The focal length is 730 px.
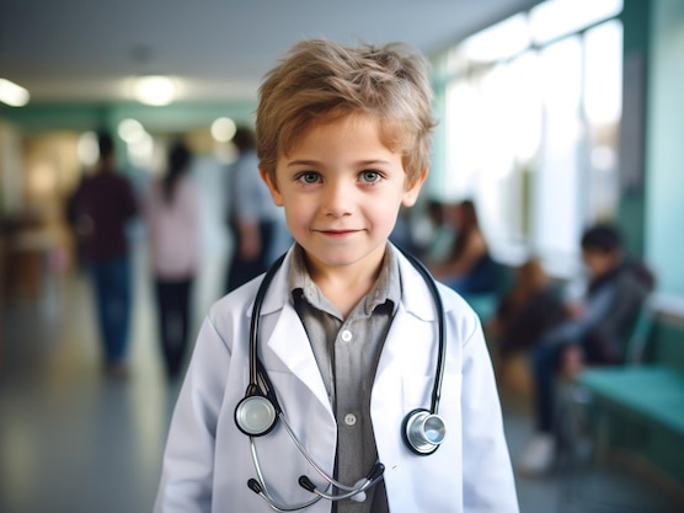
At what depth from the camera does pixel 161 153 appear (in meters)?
14.6

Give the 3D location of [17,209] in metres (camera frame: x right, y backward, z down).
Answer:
(-5.76, -12.94, -0.83)

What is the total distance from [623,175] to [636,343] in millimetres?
1084

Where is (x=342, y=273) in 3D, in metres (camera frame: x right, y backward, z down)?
(0.00, -1.04, 0.02)

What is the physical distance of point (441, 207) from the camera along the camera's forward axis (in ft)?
21.4

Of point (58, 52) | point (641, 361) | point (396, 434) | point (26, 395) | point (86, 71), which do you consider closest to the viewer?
point (396, 434)

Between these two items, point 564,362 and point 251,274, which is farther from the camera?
point 251,274

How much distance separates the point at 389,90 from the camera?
3.03 ft

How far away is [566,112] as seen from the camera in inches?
211

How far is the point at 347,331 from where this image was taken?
100cm

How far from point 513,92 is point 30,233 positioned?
5.86m

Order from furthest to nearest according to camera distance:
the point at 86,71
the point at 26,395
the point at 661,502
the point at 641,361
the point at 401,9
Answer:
the point at 86,71 → the point at 401,9 → the point at 26,395 → the point at 641,361 → the point at 661,502

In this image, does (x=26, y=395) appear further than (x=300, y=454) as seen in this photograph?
Yes

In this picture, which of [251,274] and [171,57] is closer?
[251,274]

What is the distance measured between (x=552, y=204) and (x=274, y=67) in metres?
5.21

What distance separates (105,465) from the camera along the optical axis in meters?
3.21

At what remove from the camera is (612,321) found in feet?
10.7

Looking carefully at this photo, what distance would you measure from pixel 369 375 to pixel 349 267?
0.16m

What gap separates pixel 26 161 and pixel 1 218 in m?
4.95

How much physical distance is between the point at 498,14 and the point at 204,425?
5.18 m

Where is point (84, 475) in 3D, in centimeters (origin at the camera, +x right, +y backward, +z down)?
(-110, -310, 93)

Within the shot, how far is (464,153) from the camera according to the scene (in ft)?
25.5

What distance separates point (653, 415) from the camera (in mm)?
2595
